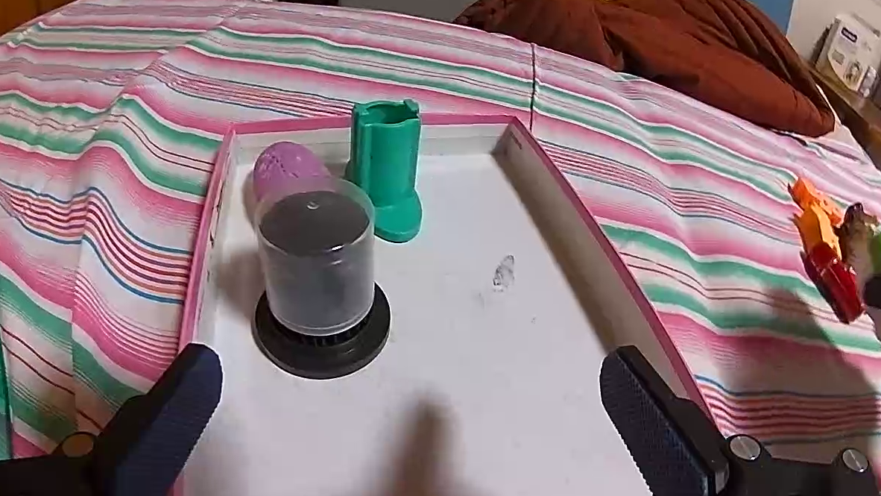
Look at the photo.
Distance from camera: which is greater, the black lid seen at column 320, row 359 or the teal holder seen at column 388, row 168? Answer: the teal holder
Would the teal holder seen at column 388, row 168 make it through a 6 centimetres-wide passage? Answer yes or no. Answer: yes
What is the distance between the camera and the white tray seen at column 534, row 168? Answer: about 27 centimetres
How long is the teal holder seen at column 388, row 168 from one end to the other? Answer: about 7 centimetres
What's the spatial distance between the white tray seen at column 534, row 168 and the brown blanket seen at column 660, row 42? Answer: about 38 centimetres
